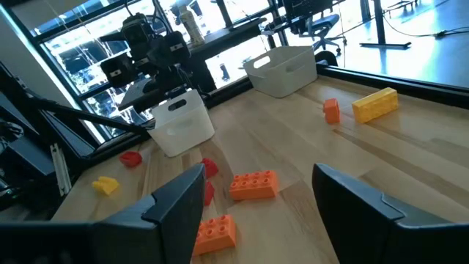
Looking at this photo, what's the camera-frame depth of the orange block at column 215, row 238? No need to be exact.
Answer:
approximately 27 centimetres
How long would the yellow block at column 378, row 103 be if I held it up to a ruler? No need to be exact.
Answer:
approximately 7 centimetres
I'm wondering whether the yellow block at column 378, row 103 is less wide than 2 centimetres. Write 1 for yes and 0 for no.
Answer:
0
